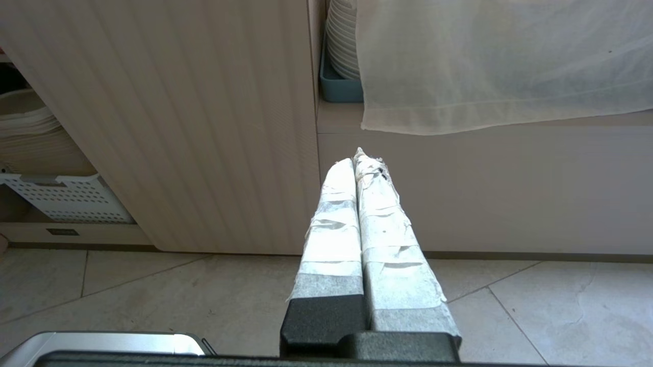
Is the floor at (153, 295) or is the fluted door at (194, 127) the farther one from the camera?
The floor is more distant.
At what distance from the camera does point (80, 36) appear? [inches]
Depth: 15.7 inches.
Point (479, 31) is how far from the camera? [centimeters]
Depth: 43.4 centimeters.
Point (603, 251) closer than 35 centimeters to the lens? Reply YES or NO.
NO
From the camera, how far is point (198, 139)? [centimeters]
That's 51.6 centimeters.
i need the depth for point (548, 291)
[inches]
28.0 inches, roughly.
